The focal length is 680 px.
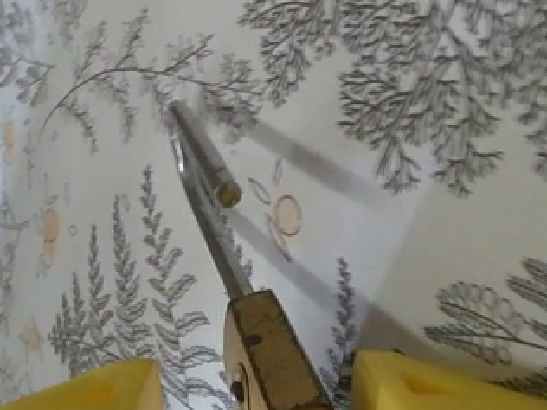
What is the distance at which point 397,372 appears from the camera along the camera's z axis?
8.7 cm

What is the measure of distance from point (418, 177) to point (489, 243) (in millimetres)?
15

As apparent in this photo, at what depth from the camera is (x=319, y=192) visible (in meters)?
0.119

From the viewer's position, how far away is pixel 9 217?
0.262 meters

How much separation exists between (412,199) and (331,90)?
25mm

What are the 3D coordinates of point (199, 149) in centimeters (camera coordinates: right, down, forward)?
(-1.5, -1.1, 13.8)

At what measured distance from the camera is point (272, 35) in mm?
128

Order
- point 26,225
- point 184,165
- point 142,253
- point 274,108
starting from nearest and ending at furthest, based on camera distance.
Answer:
point 274,108 < point 184,165 < point 142,253 < point 26,225

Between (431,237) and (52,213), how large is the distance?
0.158 meters

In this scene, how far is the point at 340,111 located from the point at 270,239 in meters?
0.030

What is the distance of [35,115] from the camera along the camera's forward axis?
0.777 ft

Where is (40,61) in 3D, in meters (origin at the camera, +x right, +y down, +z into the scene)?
(-0.083, -0.051, 0.233)

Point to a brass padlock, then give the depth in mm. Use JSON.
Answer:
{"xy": [291, 400], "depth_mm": 93}

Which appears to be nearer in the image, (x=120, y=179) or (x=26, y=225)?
(x=120, y=179)

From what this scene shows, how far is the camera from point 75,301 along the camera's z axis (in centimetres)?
20.9

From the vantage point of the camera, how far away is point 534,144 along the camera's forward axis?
8.6cm

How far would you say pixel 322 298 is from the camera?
11.9 centimetres

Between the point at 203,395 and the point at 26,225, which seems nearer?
the point at 203,395
